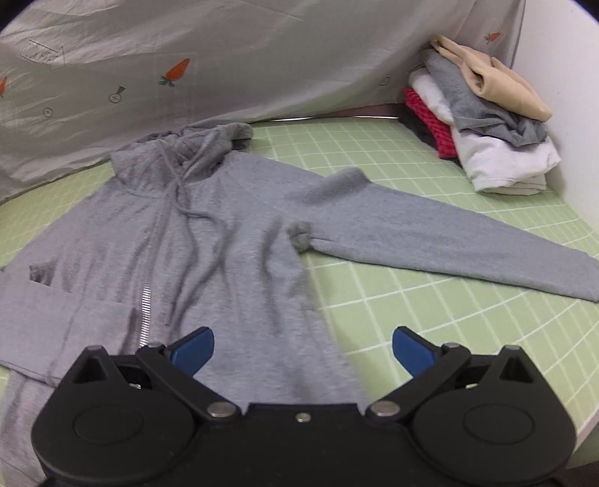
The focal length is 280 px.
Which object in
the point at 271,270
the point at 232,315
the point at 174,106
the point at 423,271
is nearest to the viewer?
the point at 232,315

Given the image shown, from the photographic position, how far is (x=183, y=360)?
0.095 meters

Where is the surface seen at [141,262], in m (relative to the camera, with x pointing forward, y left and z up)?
(0.259, 0.174, -0.001)

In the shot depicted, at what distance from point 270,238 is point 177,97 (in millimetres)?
398

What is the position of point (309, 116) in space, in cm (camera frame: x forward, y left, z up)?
(53.9, -0.7, 30.8)

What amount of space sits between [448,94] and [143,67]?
551 millimetres

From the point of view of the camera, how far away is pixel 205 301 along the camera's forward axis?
0.223 m

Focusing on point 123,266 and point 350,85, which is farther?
point 350,85

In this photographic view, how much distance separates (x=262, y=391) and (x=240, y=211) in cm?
20.6

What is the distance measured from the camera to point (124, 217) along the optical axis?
1.035 ft

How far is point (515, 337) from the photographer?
0.709ft

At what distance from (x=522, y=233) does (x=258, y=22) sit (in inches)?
21.25

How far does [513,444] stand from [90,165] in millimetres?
687

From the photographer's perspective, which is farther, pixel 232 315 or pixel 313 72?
pixel 313 72

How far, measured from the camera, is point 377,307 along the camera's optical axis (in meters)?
0.243

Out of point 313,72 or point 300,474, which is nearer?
point 300,474

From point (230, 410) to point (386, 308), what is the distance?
0.210 metres

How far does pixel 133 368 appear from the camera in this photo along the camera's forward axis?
0.239ft

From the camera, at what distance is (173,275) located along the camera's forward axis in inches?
9.66

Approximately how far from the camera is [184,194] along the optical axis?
32.6 cm

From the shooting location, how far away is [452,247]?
0.295 m

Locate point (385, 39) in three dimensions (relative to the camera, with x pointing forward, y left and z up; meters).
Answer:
(0.399, -0.153, 0.429)

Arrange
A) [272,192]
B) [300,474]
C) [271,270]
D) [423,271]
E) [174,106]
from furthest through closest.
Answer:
[174,106] > [272,192] > [423,271] > [271,270] > [300,474]
